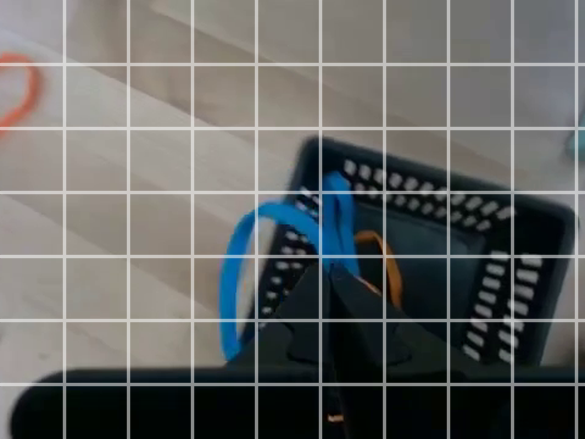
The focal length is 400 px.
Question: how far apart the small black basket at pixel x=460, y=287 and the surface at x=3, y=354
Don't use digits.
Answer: Twenty-six centimetres.

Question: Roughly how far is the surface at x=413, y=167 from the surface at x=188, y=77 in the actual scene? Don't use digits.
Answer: Fifteen centimetres.

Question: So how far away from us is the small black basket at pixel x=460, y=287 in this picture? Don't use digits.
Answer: Twenty centimetres.

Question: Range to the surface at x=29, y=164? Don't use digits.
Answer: Twenty-four centimetres.

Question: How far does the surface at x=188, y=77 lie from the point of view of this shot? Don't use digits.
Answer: Twenty-three centimetres.

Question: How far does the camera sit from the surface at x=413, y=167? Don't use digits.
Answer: Sixteen centimetres.

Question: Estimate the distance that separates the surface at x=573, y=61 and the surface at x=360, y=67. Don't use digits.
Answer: Eleven centimetres.

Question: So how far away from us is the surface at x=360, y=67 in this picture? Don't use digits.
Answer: Twenty-two centimetres.

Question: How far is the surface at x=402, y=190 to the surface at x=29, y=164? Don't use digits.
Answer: Twenty-two centimetres.

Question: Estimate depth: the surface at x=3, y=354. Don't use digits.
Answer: Twenty-three centimetres.

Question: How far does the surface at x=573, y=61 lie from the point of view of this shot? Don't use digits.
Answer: Twenty-one centimetres.

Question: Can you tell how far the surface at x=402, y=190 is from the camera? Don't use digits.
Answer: Eighteen centimetres.

